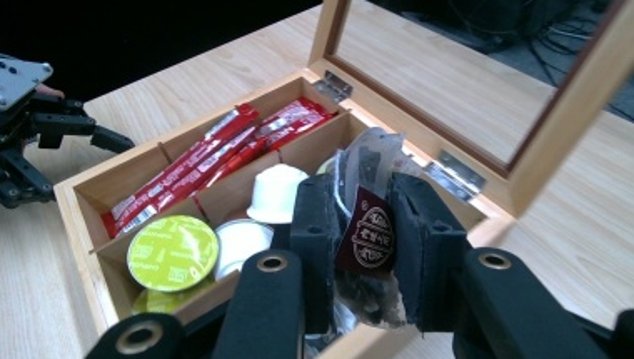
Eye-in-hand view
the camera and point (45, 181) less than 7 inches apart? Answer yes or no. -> no
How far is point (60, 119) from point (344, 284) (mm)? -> about 359 millimeters
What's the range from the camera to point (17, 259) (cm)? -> about 32.4 centimeters
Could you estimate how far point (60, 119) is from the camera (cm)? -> about 34.7 centimeters
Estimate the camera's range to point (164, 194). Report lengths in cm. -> about 27.9 centimeters
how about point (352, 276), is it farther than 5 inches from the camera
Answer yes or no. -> no
